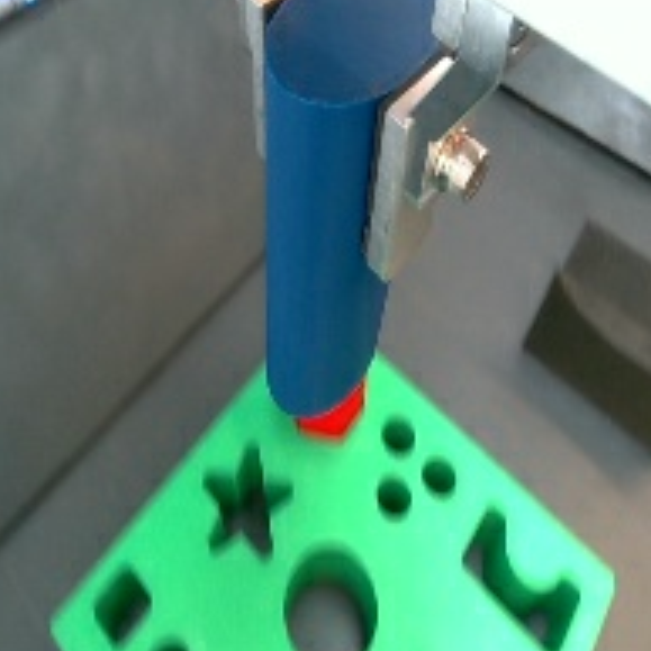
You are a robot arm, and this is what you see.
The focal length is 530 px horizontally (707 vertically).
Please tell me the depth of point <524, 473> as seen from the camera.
Approx. 40 cm

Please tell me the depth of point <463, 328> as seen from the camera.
Approx. 45 cm

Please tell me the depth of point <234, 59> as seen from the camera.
Approx. 44 cm

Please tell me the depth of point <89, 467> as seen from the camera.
Approx. 38 cm

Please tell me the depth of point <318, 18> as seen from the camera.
Approx. 12 cm

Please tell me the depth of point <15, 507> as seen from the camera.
Approx. 36 cm

